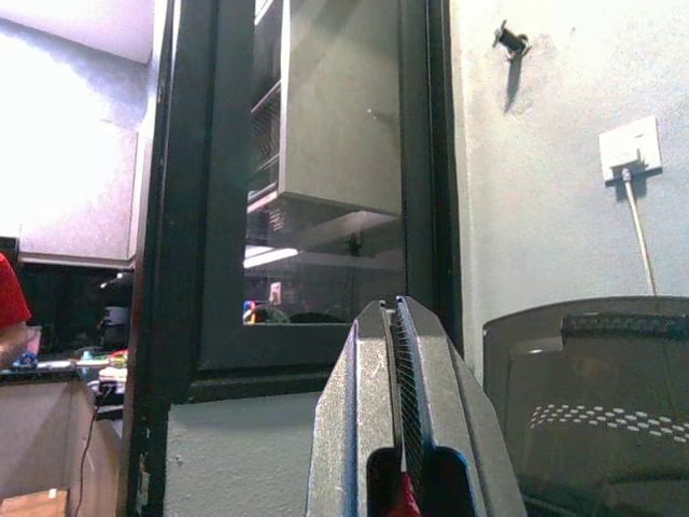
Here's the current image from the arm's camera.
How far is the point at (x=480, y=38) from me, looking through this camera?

approximately 0.982 m

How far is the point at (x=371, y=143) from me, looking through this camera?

approximately 0.936 m

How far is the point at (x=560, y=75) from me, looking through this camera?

approximately 0.803 m

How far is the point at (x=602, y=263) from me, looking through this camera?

approximately 0.702 m

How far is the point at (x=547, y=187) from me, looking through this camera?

approximately 0.800 m

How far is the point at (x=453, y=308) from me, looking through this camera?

approximately 0.882 m

